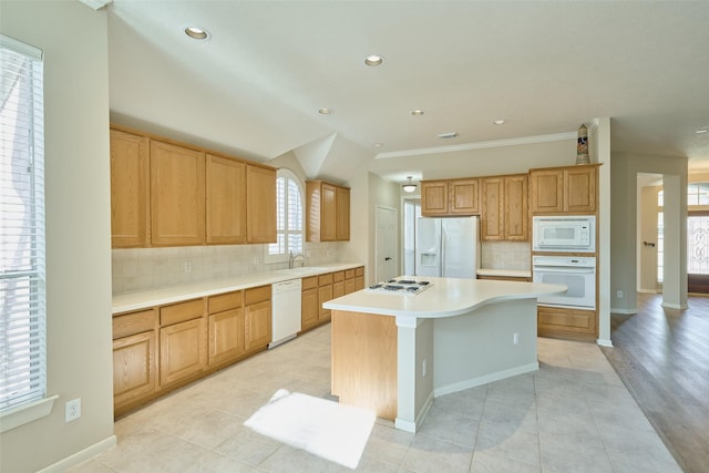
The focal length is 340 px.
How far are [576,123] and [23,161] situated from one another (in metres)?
5.46

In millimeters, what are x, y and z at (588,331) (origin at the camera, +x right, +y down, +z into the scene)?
(2998, 1219, 4391)

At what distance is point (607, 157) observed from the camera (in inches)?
167

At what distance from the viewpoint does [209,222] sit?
3660mm

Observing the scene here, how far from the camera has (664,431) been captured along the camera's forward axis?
2465 millimetres

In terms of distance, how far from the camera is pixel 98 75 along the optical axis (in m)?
2.12

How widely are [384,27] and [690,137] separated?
5524 mm

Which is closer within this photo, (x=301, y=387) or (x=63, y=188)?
(x=63, y=188)

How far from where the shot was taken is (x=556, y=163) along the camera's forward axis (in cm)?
509

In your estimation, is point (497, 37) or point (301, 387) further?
point (301, 387)

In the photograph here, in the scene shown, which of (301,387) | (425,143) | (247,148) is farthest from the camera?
(425,143)

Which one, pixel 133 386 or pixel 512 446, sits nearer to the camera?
pixel 512 446

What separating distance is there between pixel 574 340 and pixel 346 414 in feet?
11.2

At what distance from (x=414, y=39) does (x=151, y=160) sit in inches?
95.7

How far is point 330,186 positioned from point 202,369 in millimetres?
3589

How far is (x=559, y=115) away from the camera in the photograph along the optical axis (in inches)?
165

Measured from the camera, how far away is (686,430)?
8.14ft

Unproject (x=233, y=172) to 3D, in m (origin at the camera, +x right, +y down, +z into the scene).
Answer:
(-1.41, -0.75, 3.98)

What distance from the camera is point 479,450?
87.0 inches

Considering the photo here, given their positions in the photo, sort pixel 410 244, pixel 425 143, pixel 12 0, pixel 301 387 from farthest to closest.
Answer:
1. pixel 410 244
2. pixel 425 143
3. pixel 301 387
4. pixel 12 0

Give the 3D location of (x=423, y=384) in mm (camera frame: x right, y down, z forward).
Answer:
(535, 1147, 2650)

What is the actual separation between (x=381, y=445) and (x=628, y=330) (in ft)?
15.3

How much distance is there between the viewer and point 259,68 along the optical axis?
118 inches
